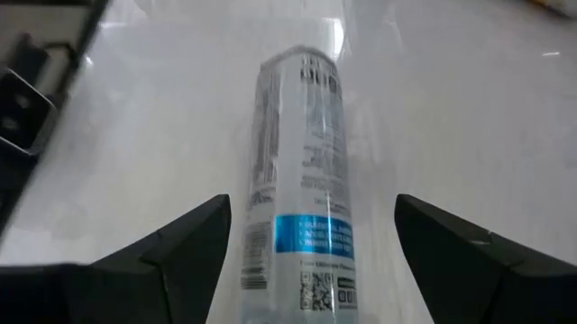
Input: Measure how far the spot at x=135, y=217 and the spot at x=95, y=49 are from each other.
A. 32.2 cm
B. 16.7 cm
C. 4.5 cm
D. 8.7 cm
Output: B
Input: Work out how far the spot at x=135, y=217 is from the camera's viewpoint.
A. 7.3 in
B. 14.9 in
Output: A
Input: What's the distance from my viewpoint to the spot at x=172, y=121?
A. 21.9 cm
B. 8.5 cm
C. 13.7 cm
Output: A
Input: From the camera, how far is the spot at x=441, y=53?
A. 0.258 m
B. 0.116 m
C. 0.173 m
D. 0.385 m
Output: A
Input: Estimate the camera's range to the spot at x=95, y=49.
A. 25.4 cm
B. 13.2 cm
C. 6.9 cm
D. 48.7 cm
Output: A
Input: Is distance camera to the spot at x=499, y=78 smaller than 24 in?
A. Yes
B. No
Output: A
